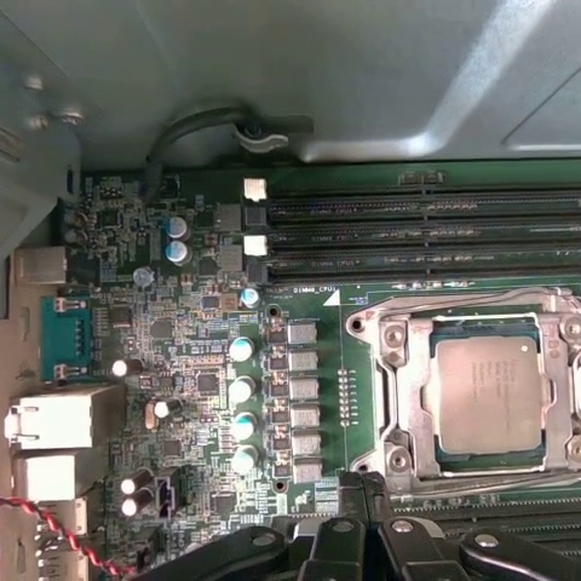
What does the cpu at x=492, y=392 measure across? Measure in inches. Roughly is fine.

Looks like 2 in.

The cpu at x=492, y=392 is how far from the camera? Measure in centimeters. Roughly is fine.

The cpu at x=492, y=392 sits about 18 cm away.

